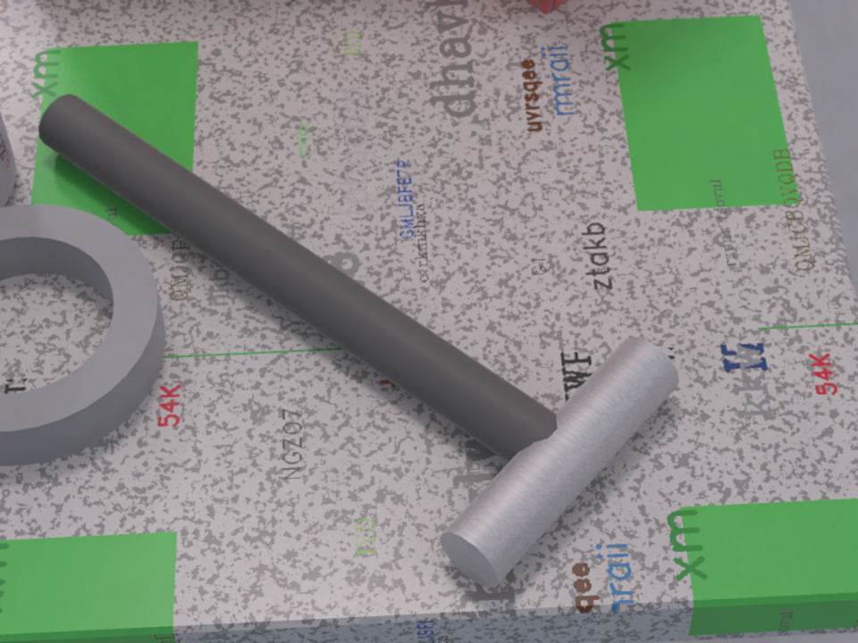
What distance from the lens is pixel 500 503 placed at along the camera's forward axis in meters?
0.654

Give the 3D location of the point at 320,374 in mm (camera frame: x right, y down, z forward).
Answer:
(-43, 21, 721)

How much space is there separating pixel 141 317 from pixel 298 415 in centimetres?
7.1

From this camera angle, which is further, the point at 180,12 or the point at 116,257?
the point at 180,12

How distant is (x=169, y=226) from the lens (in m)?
0.751

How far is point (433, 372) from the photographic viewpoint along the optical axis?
2.268 feet

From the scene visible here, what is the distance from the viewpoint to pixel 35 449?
69.2cm

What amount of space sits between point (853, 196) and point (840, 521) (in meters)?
1.284

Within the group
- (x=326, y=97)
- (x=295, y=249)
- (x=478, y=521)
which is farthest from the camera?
(x=326, y=97)

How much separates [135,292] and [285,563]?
12.6cm

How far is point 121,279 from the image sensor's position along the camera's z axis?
2.364 feet

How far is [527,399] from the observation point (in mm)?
684

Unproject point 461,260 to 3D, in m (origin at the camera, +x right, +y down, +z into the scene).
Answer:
(0.013, -0.025, 0.753)

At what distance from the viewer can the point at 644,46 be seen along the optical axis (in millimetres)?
823

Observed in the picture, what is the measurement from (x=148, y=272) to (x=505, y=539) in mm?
183

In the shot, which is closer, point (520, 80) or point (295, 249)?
point (295, 249)

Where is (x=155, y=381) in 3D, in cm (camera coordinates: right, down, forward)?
(-10.7, 2.4, 72.1)

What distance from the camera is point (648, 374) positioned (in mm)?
687

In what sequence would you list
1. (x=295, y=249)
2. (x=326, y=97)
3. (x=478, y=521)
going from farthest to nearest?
(x=326, y=97), (x=295, y=249), (x=478, y=521)

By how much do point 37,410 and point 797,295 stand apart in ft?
0.991

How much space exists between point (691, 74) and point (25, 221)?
296mm

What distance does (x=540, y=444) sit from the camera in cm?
67.0
